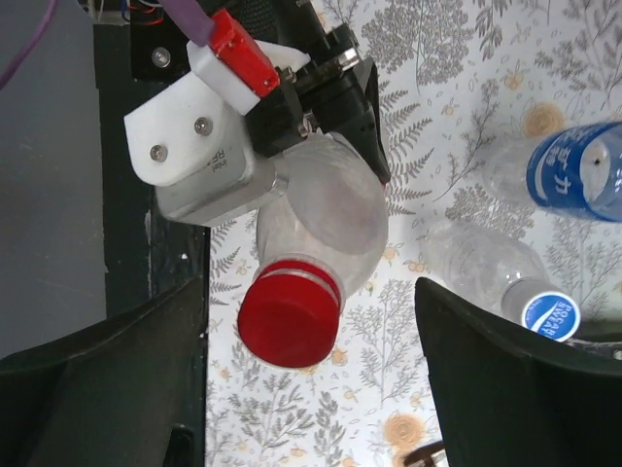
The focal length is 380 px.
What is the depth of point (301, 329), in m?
0.12
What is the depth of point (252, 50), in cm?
9.2
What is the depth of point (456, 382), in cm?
10.6
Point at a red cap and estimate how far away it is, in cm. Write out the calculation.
Location: (288, 318)
Endpoints: (274, 364), (308, 263)
Size in the image = sqrt((308 - 274)^2 + (364 - 263)^2) = 107 px
Real size: about 3.4 cm
Distance = focal length * real size / size in the image = 380 * 3.4 / 107 = 12.1 cm
